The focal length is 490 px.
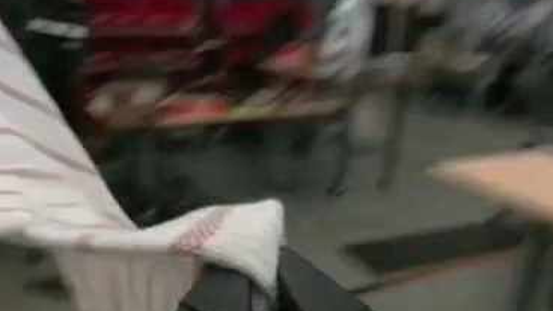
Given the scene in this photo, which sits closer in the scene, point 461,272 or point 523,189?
point 523,189

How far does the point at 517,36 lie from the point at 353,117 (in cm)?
235.4

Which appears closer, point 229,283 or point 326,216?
point 229,283

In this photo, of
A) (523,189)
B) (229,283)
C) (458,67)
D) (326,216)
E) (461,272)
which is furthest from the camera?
(458,67)

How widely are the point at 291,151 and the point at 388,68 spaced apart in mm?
1097

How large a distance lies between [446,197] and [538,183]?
240.1 cm

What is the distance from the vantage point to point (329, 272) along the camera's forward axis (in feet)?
10.037

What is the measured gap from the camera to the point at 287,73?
4.072 metres

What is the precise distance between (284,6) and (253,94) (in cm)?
87.6

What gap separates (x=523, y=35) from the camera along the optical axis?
17.451 ft

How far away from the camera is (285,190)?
14.065 feet

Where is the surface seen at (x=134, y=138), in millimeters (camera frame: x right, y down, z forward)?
(-918, -111, 3070)

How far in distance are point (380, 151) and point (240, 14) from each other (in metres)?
1.807

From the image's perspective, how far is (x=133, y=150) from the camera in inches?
121.97

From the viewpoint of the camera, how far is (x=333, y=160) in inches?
192.06

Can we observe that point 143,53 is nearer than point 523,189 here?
No

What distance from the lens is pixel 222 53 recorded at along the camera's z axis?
13.511 feet

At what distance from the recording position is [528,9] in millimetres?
5257

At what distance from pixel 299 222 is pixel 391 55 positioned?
71.76 inches

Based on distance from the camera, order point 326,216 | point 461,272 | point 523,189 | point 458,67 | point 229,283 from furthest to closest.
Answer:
point 458,67 → point 326,216 → point 461,272 → point 523,189 → point 229,283

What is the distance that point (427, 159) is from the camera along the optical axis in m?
5.064

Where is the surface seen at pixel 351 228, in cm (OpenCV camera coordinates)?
(54.1, 54.4, 366.0)

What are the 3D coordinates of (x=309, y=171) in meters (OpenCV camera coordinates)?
(0.301, 0.159, 4.777)
